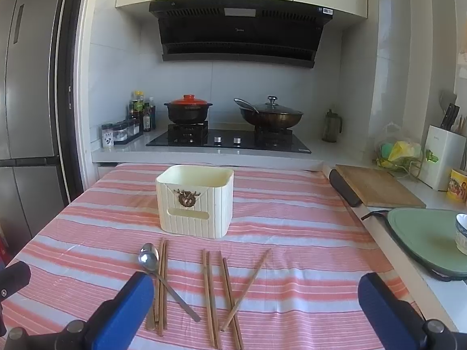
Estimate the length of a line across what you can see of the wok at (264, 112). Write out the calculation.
Physical span ≈ 28.3 cm
Edge pixels: (241, 115), (298, 110)
Apparent span = √((298 - 241)² + (115 - 110)²) = 57 px
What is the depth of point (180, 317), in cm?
34.2
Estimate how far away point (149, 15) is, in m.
1.070
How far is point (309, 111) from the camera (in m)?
1.455
